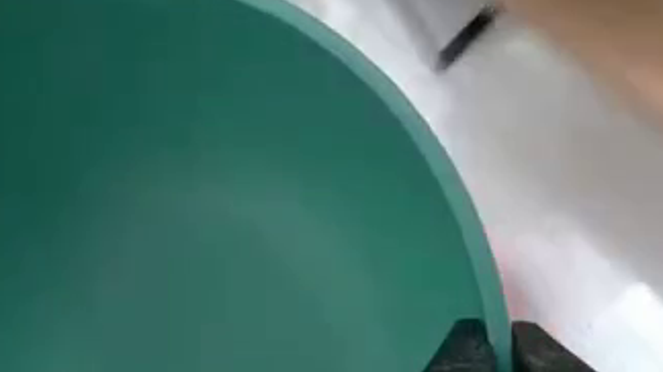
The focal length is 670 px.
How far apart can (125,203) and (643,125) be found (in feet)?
0.950

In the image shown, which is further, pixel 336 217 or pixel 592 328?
pixel 592 328

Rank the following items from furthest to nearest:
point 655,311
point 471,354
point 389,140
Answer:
point 655,311 > point 389,140 > point 471,354

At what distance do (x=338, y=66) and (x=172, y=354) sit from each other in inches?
3.19

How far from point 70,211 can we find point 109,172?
0.53 inches

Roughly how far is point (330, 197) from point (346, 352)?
0.111 ft

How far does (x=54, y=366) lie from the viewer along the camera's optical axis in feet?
0.533

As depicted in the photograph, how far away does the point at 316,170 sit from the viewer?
14.2 cm

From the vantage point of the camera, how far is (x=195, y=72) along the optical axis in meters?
0.142

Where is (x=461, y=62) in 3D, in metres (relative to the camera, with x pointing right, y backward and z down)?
(0.084, -0.424, -0.079)

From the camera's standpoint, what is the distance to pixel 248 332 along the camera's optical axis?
153 millimetres

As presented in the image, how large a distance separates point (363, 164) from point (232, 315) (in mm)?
50

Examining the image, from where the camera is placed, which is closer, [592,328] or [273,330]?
[273,330]

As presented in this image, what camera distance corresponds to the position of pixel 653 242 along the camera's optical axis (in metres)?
0.318

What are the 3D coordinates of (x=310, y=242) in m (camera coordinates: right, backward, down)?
(-0.004, -0.147, 0.013)

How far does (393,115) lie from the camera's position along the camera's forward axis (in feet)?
0.372

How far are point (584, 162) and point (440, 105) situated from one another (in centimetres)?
10.2

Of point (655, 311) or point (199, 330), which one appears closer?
point (199, 330)

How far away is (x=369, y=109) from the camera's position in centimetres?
12.2

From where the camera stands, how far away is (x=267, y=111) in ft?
0.460

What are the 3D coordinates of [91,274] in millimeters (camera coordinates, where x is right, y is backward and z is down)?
(-56, -164, 21)

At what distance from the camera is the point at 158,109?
0.150 m

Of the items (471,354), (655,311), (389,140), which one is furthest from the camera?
(655,311)
